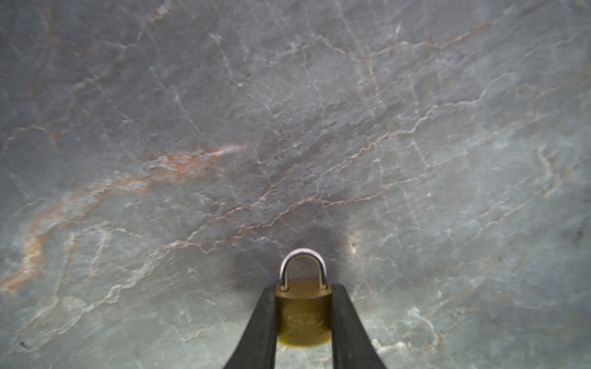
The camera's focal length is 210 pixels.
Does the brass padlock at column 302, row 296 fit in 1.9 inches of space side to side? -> Yes
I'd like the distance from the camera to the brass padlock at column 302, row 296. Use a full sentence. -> The camera sees the brass padlock at column 302, row 296 at a depth of 8.5 centimeters.
